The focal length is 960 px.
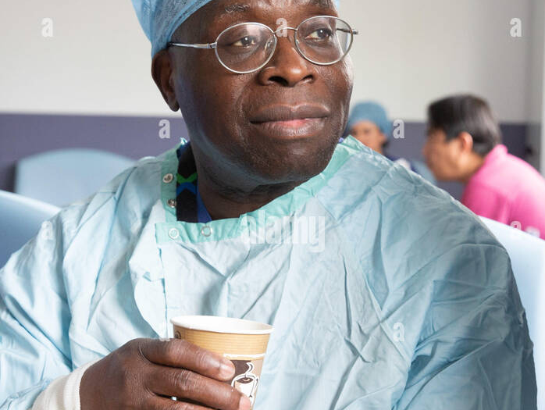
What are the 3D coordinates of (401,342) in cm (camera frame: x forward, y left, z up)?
(114, -15, -16)

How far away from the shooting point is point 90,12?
256 inches

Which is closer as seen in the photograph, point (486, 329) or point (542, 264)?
point (486, 329)

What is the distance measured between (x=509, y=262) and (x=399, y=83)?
5.44 meters

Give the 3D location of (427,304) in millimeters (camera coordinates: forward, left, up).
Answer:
(1145, -185, -119)

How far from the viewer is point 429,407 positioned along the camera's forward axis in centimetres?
110

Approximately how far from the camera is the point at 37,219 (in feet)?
5.33

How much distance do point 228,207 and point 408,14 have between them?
5.37 m

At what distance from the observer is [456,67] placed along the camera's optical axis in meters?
6.48

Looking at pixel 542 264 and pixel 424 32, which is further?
pixel 424 32

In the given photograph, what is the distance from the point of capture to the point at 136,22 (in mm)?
6397

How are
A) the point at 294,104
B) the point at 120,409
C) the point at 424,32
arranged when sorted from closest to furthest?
the point at 120,409
the point at 294,104
the point at 424,32

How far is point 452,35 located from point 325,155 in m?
5.48

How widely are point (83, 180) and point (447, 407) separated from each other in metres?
5.23

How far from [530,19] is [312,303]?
18.3 feet

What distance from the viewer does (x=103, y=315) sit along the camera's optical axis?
1.25 m

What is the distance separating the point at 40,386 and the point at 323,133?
47 cm

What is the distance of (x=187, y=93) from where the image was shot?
1286 mm

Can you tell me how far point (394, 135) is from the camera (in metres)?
6.09

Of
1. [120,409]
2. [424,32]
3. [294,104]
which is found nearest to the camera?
[120,409]

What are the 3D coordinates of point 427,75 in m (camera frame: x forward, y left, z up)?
(6.50, -1.04, 0.86)

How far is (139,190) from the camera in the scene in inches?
54.1

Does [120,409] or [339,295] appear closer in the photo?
[120,409]
